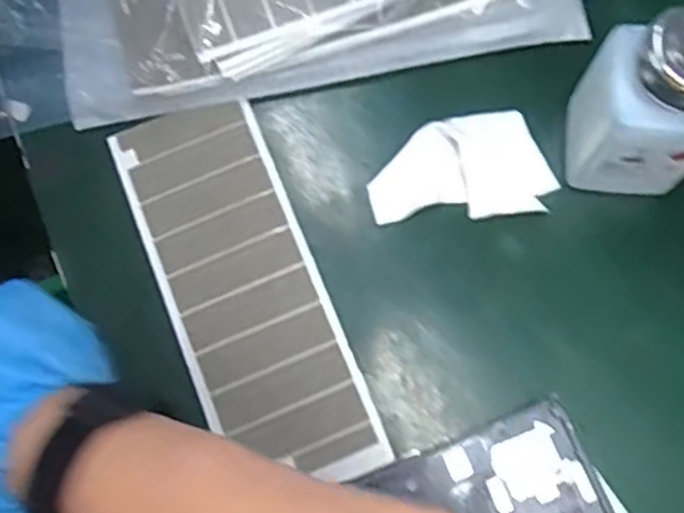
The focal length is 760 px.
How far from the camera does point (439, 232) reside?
396 millimetres

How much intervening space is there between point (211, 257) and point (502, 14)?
0.668ft

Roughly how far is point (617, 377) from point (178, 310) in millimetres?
223

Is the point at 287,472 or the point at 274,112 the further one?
the point at 274,112

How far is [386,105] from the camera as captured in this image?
0.414 meters

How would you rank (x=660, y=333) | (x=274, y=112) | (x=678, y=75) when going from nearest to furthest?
(x=678, y=75) < (x=660, y=333) < (x=274, y=112)

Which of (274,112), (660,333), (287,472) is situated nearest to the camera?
(287,472)

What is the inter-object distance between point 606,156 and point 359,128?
129mm

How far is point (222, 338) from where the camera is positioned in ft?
1.274

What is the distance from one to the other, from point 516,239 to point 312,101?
0.134 meters

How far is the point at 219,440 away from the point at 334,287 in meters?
0.131

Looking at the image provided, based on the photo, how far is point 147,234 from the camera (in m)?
0.400

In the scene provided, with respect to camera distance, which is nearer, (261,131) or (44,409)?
(44,409)

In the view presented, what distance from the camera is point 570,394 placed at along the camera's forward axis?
0.376 m

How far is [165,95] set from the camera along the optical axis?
403 millimetres

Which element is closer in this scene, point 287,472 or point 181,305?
point 287,472

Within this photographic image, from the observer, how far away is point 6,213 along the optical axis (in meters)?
0.789

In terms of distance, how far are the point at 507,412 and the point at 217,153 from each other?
203mm

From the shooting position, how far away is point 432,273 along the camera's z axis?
1.295 feet

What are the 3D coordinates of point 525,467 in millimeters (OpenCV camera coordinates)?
(88, 101, 363)

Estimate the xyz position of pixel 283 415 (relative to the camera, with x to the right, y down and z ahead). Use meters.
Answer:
(-0.029, 0.079, 0.377)

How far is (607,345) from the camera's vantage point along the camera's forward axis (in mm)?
379

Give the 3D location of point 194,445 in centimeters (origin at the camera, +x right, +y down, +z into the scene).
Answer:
(-5.4, 6.9, 27.6)
